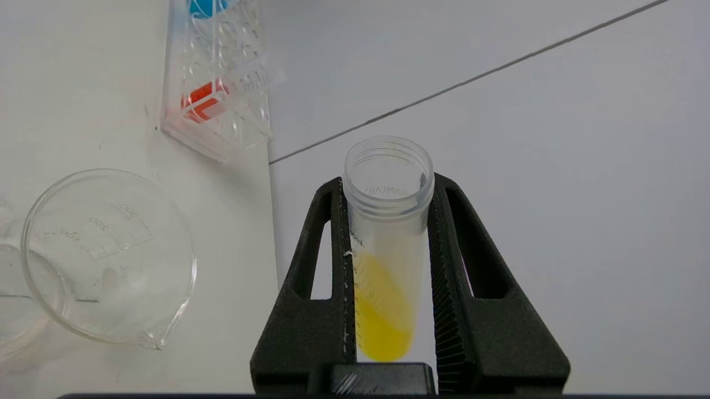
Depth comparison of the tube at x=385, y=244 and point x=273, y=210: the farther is point x=273, y=210.
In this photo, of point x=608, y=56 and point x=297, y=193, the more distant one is point x=297, y=193.
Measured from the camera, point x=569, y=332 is 31.2 centimetres away.
